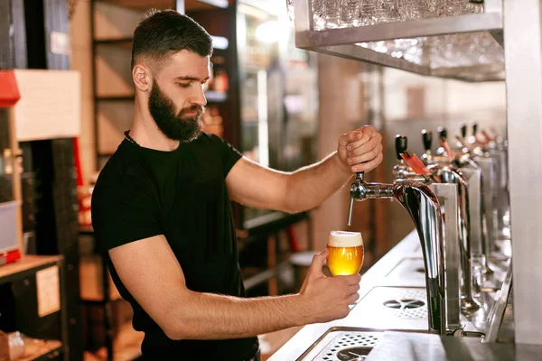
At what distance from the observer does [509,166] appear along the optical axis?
1.08 m

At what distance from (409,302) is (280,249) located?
13.4 ft

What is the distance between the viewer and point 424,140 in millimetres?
2086

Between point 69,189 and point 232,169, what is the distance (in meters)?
1.42

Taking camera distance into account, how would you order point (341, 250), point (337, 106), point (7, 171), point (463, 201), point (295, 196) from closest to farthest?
point (341, 250)
point (463, 201)
point (295, 196)
point (7, 171)
point (337, 106)

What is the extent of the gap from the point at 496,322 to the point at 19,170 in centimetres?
238

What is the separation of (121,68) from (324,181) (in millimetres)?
3145

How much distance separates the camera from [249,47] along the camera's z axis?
17.0ft

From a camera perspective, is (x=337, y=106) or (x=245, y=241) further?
(x=337, y=106)

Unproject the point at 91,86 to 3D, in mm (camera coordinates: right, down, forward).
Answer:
(-1349, -710, 4648)

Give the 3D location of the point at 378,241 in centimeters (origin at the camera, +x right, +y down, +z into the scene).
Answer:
(119, 68, 688)

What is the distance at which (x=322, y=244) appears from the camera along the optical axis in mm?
6820

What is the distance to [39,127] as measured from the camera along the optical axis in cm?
307

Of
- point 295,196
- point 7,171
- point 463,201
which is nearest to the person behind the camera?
point 463,201

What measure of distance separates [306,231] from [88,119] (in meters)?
2.96

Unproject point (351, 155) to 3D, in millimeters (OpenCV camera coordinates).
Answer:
(216, -66, 1652)

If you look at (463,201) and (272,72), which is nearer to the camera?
(463,201)

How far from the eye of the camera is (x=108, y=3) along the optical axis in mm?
4539

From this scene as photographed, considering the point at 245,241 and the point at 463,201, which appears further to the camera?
the point at 245,241

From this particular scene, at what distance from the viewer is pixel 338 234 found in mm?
1435

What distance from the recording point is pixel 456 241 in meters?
1.62

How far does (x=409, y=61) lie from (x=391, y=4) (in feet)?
3.59

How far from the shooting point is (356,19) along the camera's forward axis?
1.43 meters
